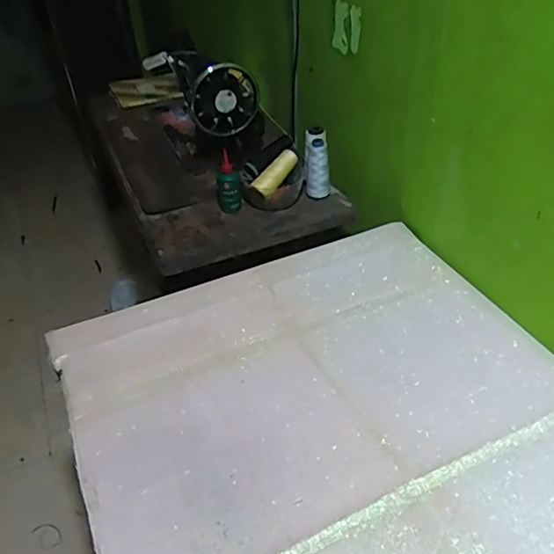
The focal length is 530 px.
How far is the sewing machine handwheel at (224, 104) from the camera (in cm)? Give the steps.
Opposite edges: (223, 62), (223, 137)
Physical size ≈ 14.5 cm
Size in the image = 137 - 62 = 75 px
Distance = focal length · physical size / size in the image = 530 · 14.5 / 75 = 102.5 cm
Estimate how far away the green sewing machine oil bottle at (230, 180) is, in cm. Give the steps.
Opposite edges: (225, 149), (227, 213)
Physical size ≈ 12.1 cm
Size in the image = √((227 - 225)² + (213 - 149)²) = 64 px
Distance = focal length · physical size / size in the image = 530 · 12.1 / 64 = 100.2 cm
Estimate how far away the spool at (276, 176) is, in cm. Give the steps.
Opposite edges: (258, 192), (296, 153)
Physical size ≈ 10.5 cm
Size in the image = √((296 - 258)² + (192 - 153)²) = 54 px
Distance = focal length · physical size / size in the image = 530 · 10.5 / 54 = 103.1 cm
